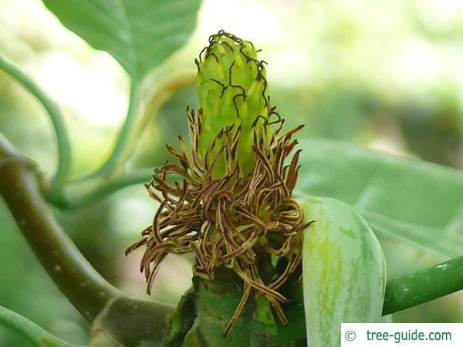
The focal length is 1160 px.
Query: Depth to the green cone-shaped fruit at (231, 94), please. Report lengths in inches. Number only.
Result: 8.2
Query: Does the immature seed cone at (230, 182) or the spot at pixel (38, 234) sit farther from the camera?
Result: spot at pixel (38, 234)
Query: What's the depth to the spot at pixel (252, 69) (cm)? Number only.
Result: 21.2
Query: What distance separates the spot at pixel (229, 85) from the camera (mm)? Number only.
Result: 208
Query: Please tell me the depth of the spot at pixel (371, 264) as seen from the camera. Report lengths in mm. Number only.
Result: 195
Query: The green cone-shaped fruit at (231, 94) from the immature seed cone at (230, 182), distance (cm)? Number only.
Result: 1.7
